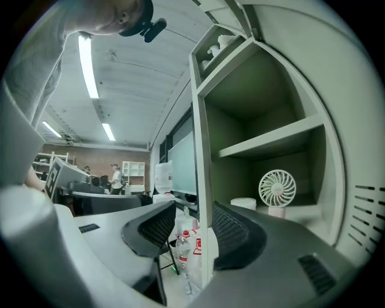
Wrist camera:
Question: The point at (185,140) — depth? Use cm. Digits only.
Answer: 210

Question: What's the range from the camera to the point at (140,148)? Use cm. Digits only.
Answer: 380

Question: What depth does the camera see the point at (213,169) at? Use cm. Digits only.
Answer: 29

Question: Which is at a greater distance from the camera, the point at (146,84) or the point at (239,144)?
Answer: point at (146,84)

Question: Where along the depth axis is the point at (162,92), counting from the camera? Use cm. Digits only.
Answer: 174

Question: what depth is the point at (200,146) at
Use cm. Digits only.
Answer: 25

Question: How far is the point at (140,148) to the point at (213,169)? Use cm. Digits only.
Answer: 431

